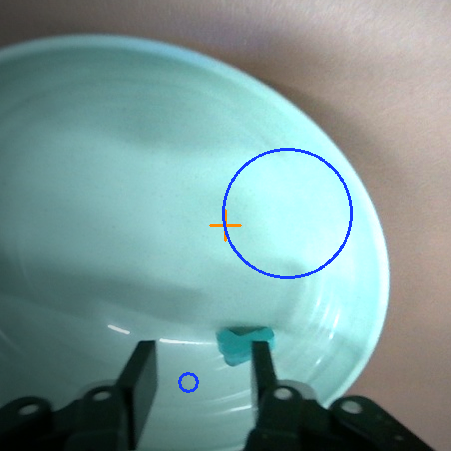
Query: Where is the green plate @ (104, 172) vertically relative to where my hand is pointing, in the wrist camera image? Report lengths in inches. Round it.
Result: Up 3 inches.
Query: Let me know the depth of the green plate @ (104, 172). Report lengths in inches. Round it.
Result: 6 inches.
